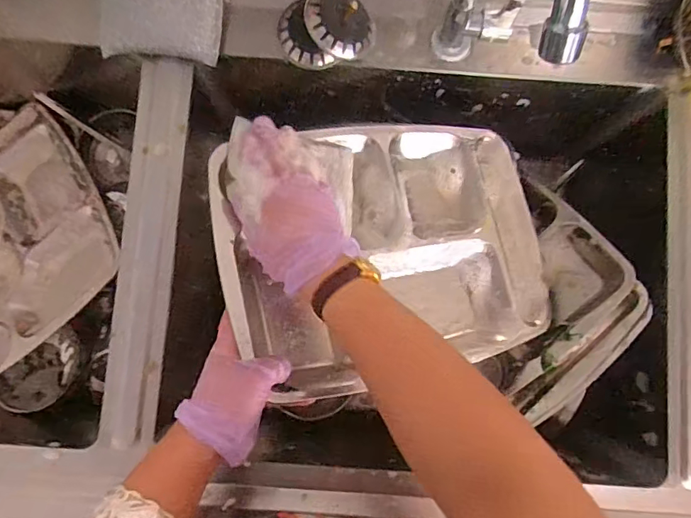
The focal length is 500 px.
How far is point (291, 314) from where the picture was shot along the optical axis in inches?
18.16

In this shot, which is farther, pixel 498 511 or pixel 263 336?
pixel 263 336

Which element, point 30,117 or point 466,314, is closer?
point 466,314

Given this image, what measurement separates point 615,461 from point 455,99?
1.426ft

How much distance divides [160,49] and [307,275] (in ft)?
1.001

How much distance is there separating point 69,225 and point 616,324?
647 millimetres

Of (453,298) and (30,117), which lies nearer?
(453,298)

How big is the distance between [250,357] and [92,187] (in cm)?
35.9

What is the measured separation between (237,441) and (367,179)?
0.275 m

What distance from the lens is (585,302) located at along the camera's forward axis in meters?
0.531

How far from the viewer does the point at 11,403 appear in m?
0.635

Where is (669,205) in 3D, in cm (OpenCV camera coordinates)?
(33.0, -5.5, 50.2)

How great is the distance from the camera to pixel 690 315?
481mm

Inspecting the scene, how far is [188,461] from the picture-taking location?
0.354 metres

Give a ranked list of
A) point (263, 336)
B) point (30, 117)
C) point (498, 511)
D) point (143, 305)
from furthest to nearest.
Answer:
point (30, 117), point (143, 305), point (263, 336), point (498, 511)

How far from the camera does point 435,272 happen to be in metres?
0.523

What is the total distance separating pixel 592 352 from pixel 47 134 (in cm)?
73.4

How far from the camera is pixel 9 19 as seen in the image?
53.5cm

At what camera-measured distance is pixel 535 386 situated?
0.529 metres

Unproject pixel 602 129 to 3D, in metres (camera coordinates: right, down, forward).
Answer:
(0.314, -0.159, 0.605)

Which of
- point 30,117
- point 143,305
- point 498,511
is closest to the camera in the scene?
point 498,511

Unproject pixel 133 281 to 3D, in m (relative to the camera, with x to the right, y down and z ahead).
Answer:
(-0.210, 0.022, 0.499)

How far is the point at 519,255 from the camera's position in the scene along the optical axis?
0.543 m
